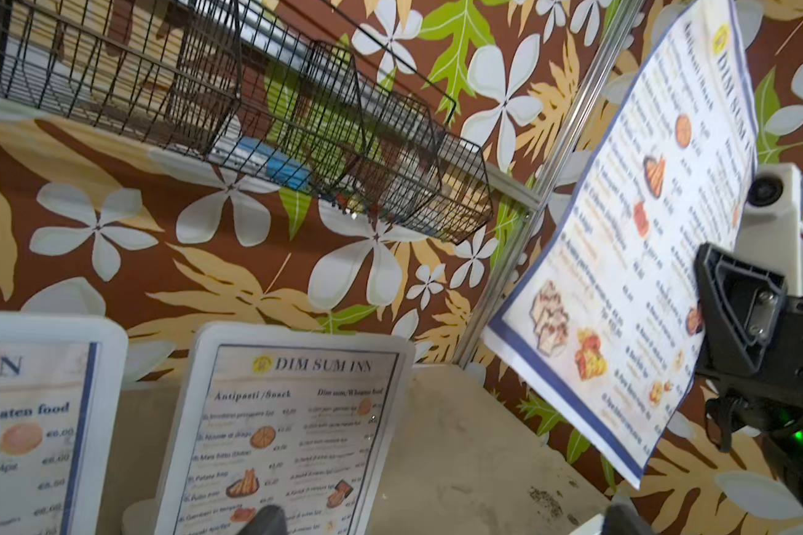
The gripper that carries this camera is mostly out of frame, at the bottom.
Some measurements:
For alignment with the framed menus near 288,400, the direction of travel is left.
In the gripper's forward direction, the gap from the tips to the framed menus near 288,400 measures 15.7 cm.
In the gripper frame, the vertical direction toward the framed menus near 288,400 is down.
